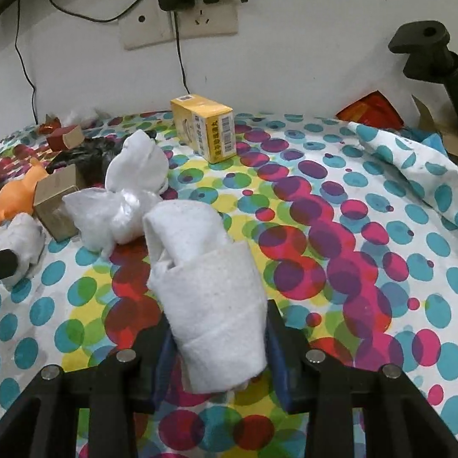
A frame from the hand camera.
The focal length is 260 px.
Find the true width of the rolled white sock. In millimetres, please.
=> around 40 millimeters
Tell me the distance from the viewpoint to the rolled white sock. In millimetres, please.
=> around 93 millimeters
What's the camera depth reading for the tabletop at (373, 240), in millimetres?
=> around 161 millimeters
Length of the straight line joining the tabletop and the rolled white sock at (208, 283), in millimetres?
=> around 133 millimeters
